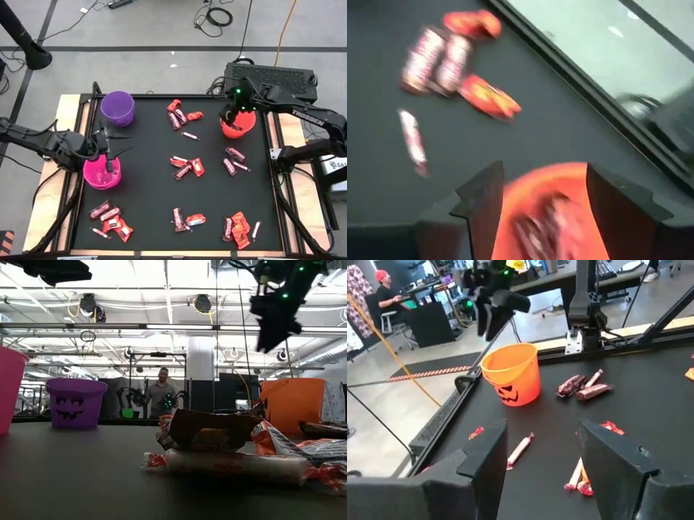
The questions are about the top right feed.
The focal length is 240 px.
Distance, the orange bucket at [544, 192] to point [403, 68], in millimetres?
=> 251 millimetres.
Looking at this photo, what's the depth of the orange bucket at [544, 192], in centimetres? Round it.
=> 26 centimetres.
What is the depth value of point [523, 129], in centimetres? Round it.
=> 31 centimetres.
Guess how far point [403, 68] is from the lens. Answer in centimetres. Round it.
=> 32 centimetres.
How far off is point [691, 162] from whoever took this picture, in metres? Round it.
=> 0.30 metres.
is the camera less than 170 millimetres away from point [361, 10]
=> No.
